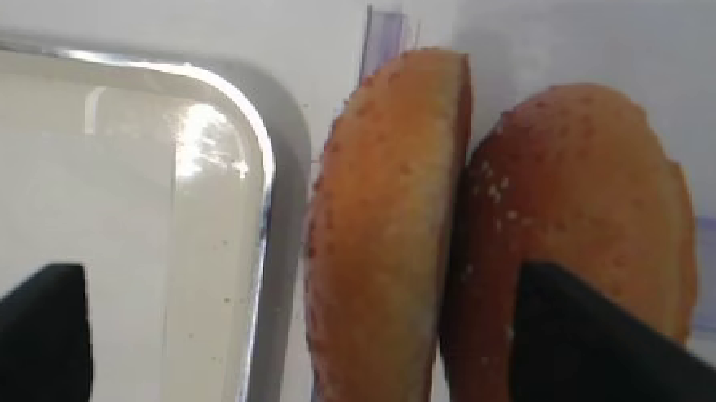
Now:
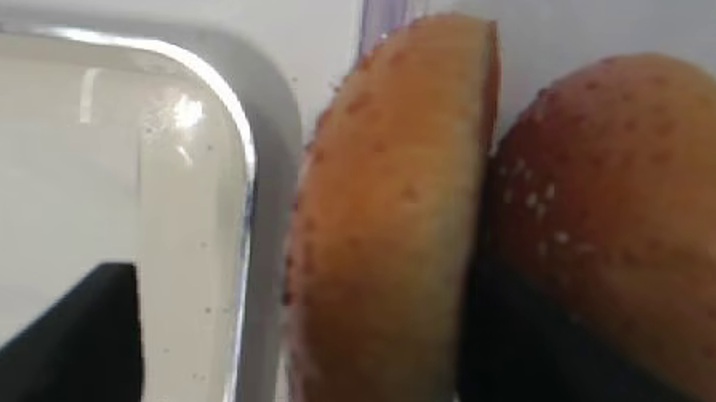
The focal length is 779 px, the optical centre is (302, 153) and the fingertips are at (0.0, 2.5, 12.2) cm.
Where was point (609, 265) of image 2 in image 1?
[545, 232]
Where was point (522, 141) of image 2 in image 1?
[487, 149]
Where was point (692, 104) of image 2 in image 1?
[609, 116]
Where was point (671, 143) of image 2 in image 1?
[592, 143]
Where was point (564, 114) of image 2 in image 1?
[518, 126]
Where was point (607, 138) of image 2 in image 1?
[547, 141]
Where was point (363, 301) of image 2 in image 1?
[370, 246]
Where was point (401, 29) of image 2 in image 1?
[395, 58]
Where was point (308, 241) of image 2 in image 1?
[328, 206]
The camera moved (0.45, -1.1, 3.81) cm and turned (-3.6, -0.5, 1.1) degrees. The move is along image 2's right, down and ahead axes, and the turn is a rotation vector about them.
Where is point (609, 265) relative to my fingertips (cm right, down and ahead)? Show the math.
Same point in image 1: (545, 232)
Lens distortion: small
With the camera's turn undone = (545, 232) rotated by (3.6, 0.5, -1.1) degrees = (552, 178)
Shift in y = 178 - 265 = -87 px
Pixels from centre = 178 - 153 = 25 px
Depth = (focal length * move down - pixels from centre * move ahead) / shift = (779 * (-1.1) - 25 * 3.81) / (-87) = (-856.9 - 95.25) / (-87) = -952.15 / (-87) = 10.9 cm
Right of the camera = (x - centre x) * depth / focal length = (609 - 302) * 10.9 / 779 = 4.3 cm
Down from the camera = (y - centre y) * depth / focal length = (265 - 153) * 10.9 / 779 = 1.6 cm
From the fingertips = (right, down, depth) - fingertips = (4.3, 1.6, 10.9) - (0.0, 2.5, 12.2) = (4.3, -0.9, -1.3) cm
If I closed now, would that point be between the fingertips? maybe
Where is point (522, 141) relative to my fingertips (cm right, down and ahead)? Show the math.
Same point in image 1: (487, 149)
Lens distortion: small
With the camera's turn undone = (487, 149) rotated by (3.6, 0.5, -1.1) degrees = (494, 96)
Shift in y = 96 - 141 = -45 px
Pixels from centre = 96 - 153 = -57 px
Depth = (focal length * move down - pixels from centre * move ahead) / shift = (779 * (-1.1) - (-57) * 3.81) / (-45) = (-856.9 - (-217.17)) / (-45) = -639.73 / (-45) = 14.2 cm
Right of the camera = (x - centre x) * depth / focal length = (522 - 302) * 14.2 / 779 = 4.0 cm
Down from the camera = (y - centre y) * depth / focal length = (141 - 153) * 14.2 / 779 = -0.2 cm
From the fingertips = (right, down, depth) - fingertips = (4.0, -0.2, 14.2) - (0.0, 2.5, 12.2) = (4.0, -2.7, 2.0) cm
If I closed now, would that point be between the fingertips? no
